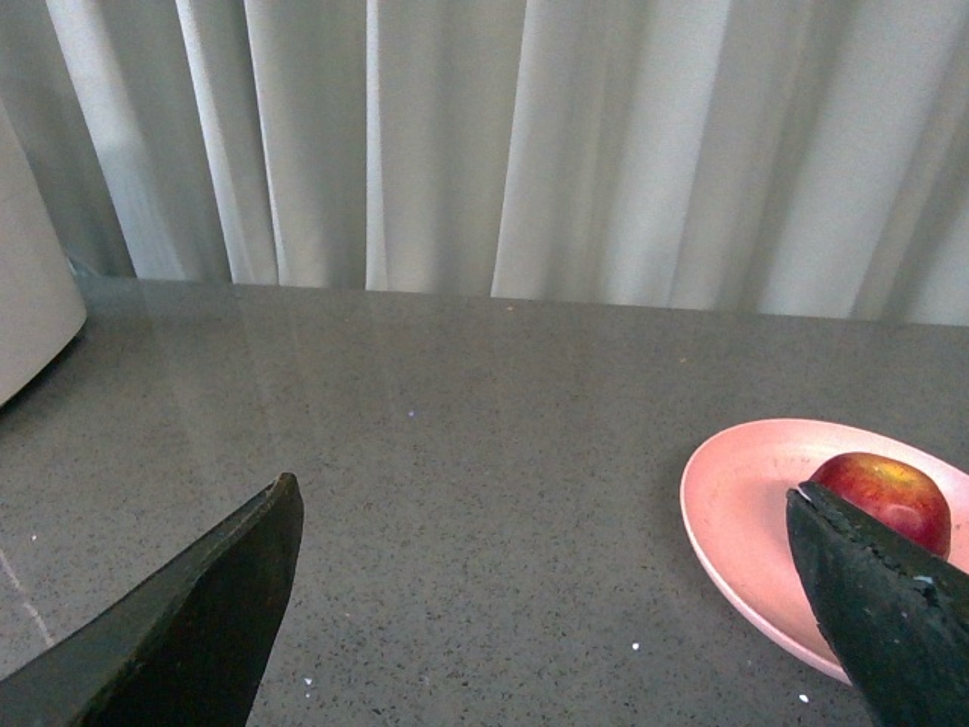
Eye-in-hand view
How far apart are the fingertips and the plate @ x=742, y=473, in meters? 0.405 m
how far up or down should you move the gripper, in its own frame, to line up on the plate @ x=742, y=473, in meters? Down by 0.225 m
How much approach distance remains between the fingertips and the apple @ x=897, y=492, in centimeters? 18.8 cm
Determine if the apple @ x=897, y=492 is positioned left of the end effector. No
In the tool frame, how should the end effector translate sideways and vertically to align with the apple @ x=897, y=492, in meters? Right by 0.232 m / down by 0.166 m
